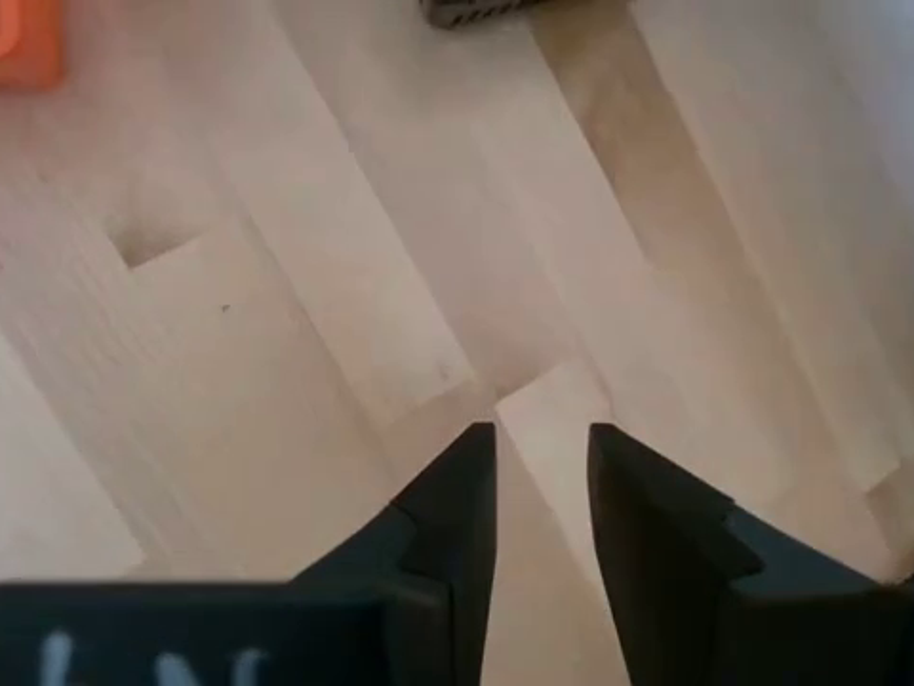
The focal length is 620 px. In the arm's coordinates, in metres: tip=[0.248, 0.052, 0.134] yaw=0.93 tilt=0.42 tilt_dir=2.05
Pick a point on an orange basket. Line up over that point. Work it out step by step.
Orange basket: pixel (18, 40)
Going straight down, the gripper lands at: (448, 393)
Gap right in the image ~ -0.140 m
Gap up in the image ~ 0.113 m
Image right, in the arm's axes = (cos(yaw), sin(yaw)) = (cos(0.93), sin(0.93)) = (0.598, 0.802)
Image up, in the arm's axes = (-sin(yaw), cos(yaw)) = (-0.802, 0.598)
Move = gap right * image right + gap up * image up = -0.140 * (0.598, 0.802) + 0.113 * (-0.802, 0.598) = (-0.174, -0.045) m
Target = tip + move = (0.248, 0.052) + (-0.174, -0.045) = (0.074, 0.007) m
Length of the move = sqrt((-0.174)**2 + (-0.045)**2) = 0.180 m
Lined up to begin with (within 0.02 m)? 0.180 >= 0.02, so no
